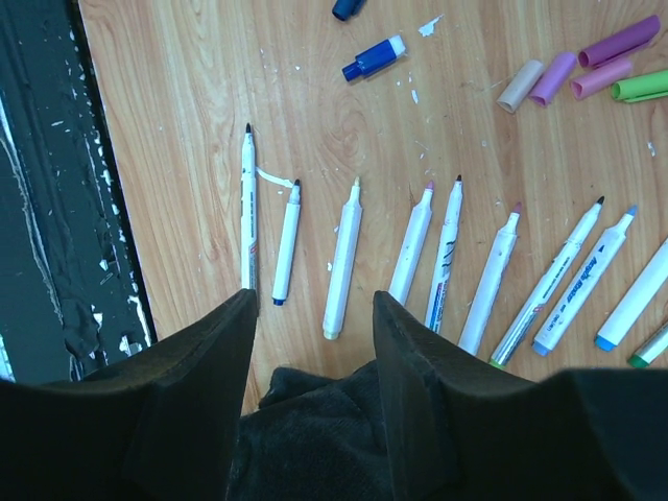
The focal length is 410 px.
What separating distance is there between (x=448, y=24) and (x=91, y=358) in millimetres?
347

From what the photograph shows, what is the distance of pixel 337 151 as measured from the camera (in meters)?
0.271

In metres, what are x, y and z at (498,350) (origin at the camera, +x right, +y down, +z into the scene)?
(0.114, 0.070, 0.275)

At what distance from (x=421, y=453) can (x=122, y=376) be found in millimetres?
55

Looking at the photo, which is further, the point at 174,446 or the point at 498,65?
the point at 498,65

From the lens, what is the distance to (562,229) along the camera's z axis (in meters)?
0.265

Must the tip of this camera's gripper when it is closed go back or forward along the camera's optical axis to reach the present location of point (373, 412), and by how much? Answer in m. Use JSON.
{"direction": "forward", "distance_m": 0.085}

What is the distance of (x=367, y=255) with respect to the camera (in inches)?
11.00

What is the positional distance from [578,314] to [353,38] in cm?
23.7

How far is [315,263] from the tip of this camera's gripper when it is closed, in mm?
135

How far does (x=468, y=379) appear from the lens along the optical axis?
0.071 m

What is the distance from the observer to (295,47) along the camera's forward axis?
10.39 inches

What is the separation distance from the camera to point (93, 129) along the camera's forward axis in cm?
28.4

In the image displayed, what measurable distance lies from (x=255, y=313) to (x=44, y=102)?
256 millimetres

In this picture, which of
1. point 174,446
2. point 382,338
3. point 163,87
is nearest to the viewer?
point 174,446

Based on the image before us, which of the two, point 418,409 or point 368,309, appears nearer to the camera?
point 418,409

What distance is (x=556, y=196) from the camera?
263 mm

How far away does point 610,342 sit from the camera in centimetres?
26.4

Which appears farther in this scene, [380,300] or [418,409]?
[380,300]

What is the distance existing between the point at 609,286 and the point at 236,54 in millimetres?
292

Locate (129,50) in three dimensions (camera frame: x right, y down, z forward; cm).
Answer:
(-13.7, -13.4, 27.4)

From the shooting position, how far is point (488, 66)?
0.255 metres

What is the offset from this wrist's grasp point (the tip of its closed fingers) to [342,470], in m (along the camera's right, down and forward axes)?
(0.012, 0.090, 0.049)

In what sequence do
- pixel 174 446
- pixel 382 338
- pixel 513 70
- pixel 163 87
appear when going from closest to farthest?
1. pixel 174 446
2. pixel 382 338
3. pixel 513 70
4. pixel 163 87

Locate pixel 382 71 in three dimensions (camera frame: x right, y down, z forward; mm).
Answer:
(33, -114, 261)

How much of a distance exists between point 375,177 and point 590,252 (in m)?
0.149

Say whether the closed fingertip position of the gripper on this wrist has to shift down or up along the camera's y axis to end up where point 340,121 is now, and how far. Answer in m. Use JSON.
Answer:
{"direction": "up", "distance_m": 0.103}
